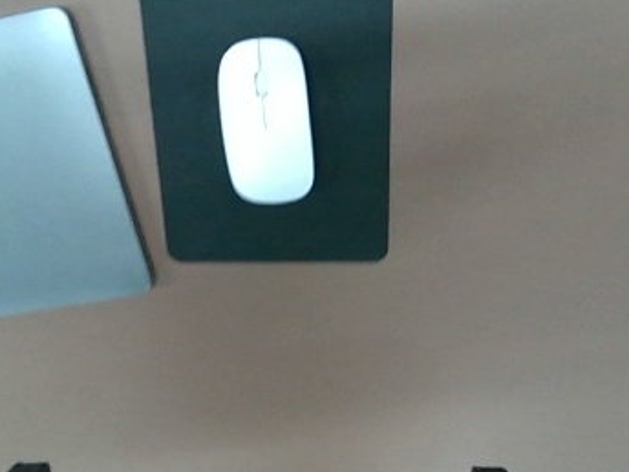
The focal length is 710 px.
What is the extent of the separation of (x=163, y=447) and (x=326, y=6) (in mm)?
386

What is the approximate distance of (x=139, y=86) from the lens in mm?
476

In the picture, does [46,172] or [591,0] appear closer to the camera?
[591,0]

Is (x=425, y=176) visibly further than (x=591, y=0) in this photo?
Yes

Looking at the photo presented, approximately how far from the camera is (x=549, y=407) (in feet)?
1.893

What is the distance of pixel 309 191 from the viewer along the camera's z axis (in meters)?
0.504

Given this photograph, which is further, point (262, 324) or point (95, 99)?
point (262, 324)

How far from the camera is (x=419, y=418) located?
58.5 centimetres

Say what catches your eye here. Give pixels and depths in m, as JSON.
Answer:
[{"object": "mouse", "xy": [266, 121], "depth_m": 0.466}]

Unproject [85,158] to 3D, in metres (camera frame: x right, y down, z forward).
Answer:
(-0.159, -0.054, 0.489)

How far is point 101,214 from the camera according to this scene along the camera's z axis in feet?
1.663

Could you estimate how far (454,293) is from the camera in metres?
0.536

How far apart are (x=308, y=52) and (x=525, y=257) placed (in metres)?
0.217

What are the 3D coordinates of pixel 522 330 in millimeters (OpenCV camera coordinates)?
(159, 72, 548)

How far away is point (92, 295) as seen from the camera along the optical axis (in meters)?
0.536

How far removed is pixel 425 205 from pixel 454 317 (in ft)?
0.315

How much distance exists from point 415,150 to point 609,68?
0.449ft

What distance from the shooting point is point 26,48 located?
0.459m
